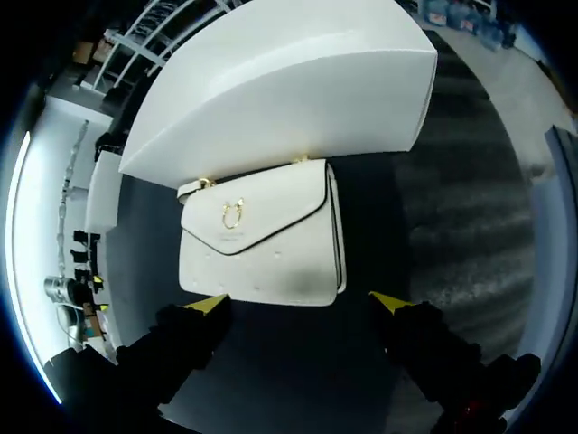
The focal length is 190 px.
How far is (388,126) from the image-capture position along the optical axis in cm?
14.8

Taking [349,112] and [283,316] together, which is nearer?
[349,112]

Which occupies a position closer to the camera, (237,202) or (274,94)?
(274,94)

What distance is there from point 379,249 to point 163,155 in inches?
10.76

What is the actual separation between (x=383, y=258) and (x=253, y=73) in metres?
0.200

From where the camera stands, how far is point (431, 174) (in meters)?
0.169

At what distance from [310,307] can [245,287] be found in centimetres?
8.2

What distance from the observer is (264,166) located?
0.798 ft

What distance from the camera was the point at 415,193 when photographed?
17.5cm

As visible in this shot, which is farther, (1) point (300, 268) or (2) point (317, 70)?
(1) point (300, 268)

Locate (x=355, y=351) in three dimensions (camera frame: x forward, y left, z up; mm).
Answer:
(177, -65, -146)

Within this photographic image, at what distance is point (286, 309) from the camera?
0.214 m

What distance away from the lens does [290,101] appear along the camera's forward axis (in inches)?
5.00

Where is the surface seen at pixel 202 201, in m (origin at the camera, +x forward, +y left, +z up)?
(0.207, 0.114, 0.027)

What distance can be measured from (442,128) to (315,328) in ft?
0.944

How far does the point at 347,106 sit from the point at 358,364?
26.6 centimetres

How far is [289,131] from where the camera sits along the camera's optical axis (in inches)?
6.73

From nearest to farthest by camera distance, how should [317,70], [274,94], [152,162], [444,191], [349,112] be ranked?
[317,70], [274,94], [349,112], [444,191], [152,162]

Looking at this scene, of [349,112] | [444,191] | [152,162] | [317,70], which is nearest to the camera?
[317,70]

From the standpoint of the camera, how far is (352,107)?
13.1cm

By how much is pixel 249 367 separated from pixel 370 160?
33.0cm

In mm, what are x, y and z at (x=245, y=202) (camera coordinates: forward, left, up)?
(178, 51, 20)

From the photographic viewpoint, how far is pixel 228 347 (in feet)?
0.793
